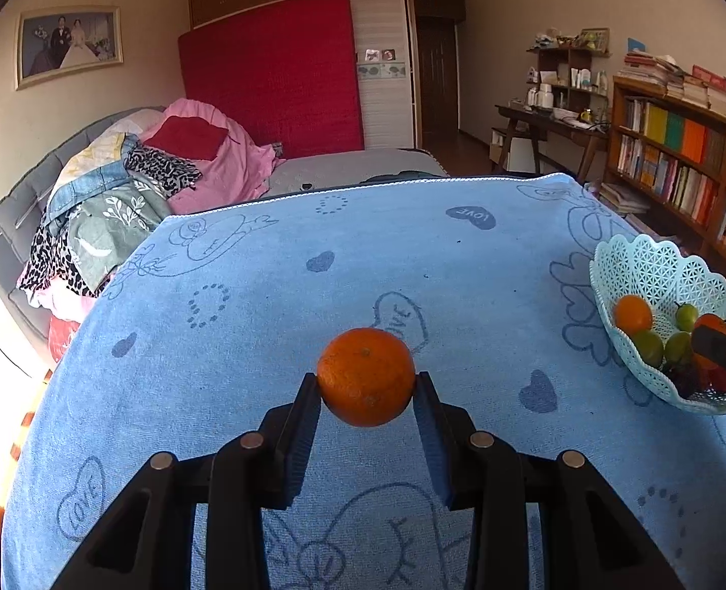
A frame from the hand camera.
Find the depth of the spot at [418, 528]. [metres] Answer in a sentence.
It's about 0.134 metres away.
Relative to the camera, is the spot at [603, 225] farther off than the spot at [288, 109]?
No
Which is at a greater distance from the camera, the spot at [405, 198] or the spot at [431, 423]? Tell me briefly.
The spot at [405, 198], I'd say.
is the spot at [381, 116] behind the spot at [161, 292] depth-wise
Yes
